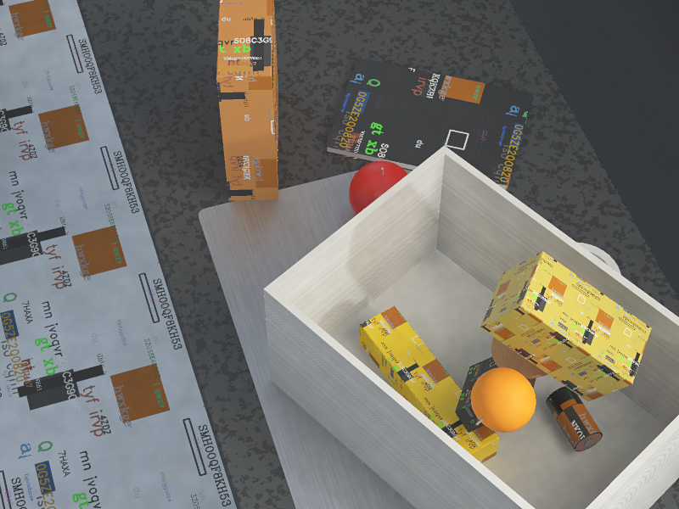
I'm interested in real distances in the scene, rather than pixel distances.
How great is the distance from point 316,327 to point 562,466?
12.10 inches

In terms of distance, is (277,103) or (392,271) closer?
(392,271)

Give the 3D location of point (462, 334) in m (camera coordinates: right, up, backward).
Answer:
(0.135, -0.087, -1.585)

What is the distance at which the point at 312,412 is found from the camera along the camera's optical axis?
152.0cm

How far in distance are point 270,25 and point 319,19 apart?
0.311 metres

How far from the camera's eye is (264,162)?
164.4cm

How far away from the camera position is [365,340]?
155.7 cm

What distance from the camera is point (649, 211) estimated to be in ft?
6.420

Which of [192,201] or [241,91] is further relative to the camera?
[192,201]

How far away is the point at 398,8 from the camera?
1.889m

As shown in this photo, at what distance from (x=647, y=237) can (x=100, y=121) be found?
140.0cm

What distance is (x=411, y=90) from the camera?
178.7cm

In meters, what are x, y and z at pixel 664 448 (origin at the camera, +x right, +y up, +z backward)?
(0.300, -0.179, -1.339)

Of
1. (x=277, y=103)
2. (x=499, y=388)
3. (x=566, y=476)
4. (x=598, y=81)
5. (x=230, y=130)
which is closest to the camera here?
(x=499, y=388)

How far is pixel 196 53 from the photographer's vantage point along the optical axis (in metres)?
1.840

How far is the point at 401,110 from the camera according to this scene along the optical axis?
1767 mm

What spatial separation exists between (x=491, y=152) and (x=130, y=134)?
43.6 cm
